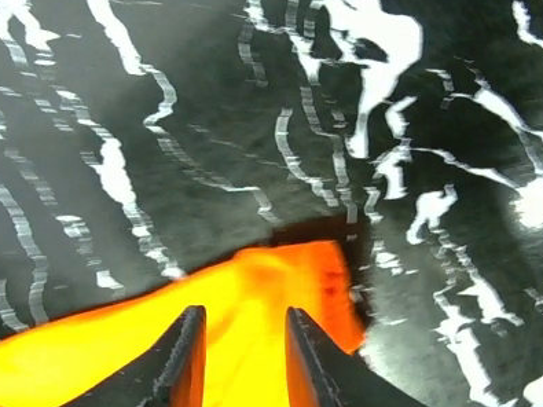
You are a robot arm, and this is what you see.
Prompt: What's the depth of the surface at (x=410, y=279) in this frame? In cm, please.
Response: 20.3 centimetres.

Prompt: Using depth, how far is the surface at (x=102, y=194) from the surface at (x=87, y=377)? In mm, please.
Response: 95 millimetres.

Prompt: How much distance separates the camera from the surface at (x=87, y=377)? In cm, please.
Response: 26.2 centimetres.

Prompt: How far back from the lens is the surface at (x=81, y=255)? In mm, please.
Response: 258 millimetres.

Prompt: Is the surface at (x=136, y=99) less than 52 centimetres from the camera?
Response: Yes.

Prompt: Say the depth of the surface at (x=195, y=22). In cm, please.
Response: 21.4 centimetres.

